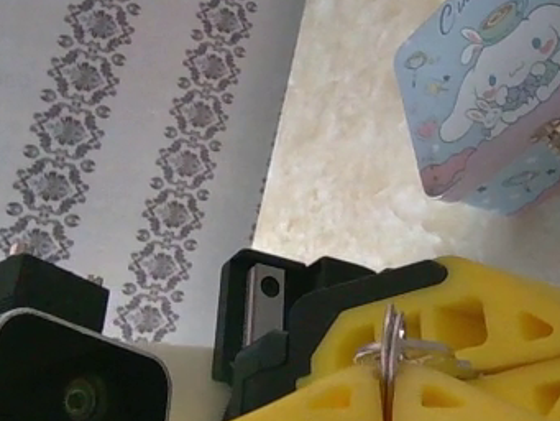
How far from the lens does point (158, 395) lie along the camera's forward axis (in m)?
0.14

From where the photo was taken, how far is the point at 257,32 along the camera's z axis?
808mm

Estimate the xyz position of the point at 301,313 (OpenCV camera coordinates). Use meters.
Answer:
(0.005, 0.023, 0.149)

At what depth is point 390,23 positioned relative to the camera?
59.8cm

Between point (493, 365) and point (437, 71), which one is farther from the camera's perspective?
point (437, 71)

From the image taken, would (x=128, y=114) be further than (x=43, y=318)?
Yes

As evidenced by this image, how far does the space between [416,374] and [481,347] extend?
0.03m

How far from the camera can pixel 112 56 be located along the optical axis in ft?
2.39

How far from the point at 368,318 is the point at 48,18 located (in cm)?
65.7

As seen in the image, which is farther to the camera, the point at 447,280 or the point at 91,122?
the point at 91,122

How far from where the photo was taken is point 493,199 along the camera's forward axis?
39.3cm

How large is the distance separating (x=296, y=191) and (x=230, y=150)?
6.12 inches

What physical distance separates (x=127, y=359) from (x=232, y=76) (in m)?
0.69

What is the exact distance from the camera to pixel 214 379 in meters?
0.17

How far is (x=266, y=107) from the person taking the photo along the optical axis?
2.698ft

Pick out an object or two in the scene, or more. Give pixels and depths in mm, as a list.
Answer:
- pale blue box (542, 60): 330 mm

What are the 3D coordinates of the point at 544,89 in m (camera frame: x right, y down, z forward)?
(0.142, -0.064, 0.325)

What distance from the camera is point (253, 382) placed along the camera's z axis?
15.3 cm
